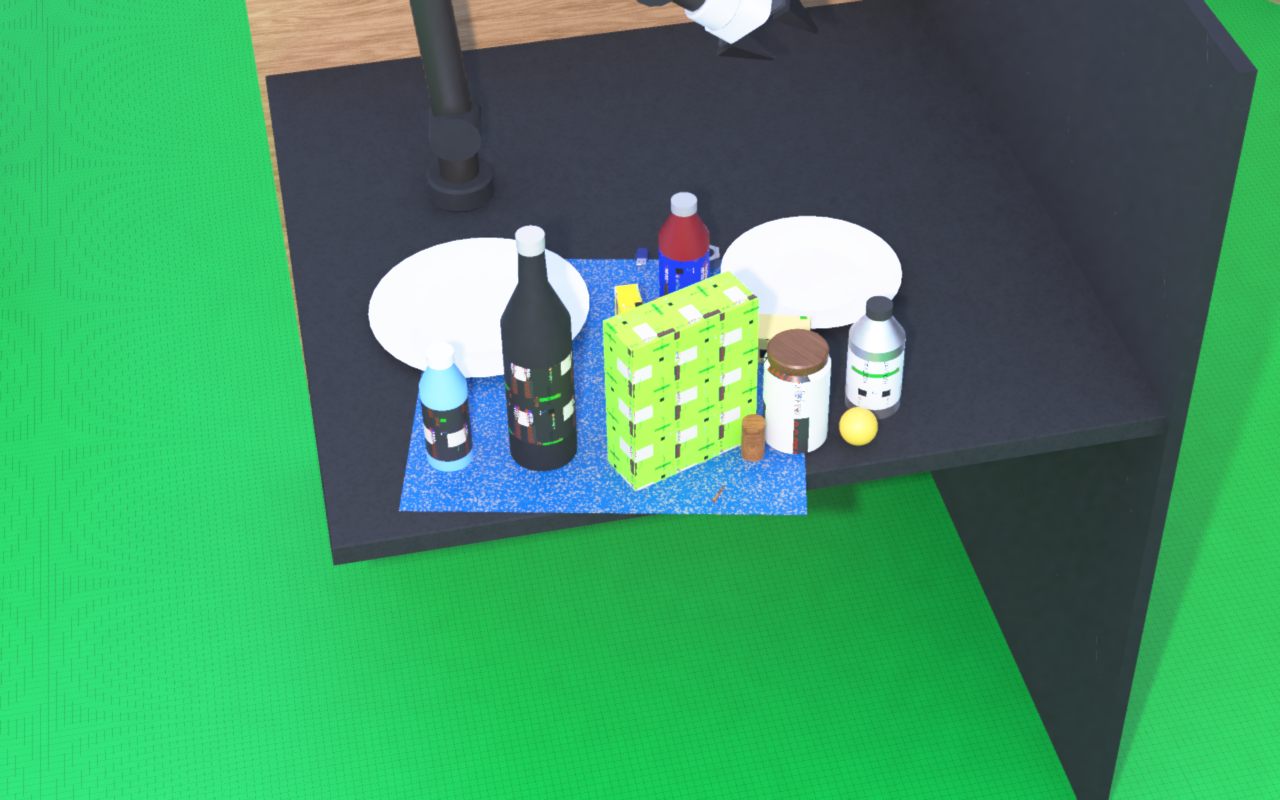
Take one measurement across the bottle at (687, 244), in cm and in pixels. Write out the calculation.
True size ≈ 5.8 cm
Endpoints: (659, 244), (709, 244)
Apparent size = 709 - 659 = 50 px
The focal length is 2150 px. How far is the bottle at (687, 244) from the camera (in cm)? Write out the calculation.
Depth = focal length · true size / apparent size = 2150 · 5.8 / 50 = 249.4 cm
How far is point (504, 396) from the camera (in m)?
2.478
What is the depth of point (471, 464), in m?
2.394
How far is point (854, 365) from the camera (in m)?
2.402
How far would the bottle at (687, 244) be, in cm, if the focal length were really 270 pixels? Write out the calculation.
Depth = focal length · true size / apparent size = 270 · 5.8 / 50 = 31.3 cm
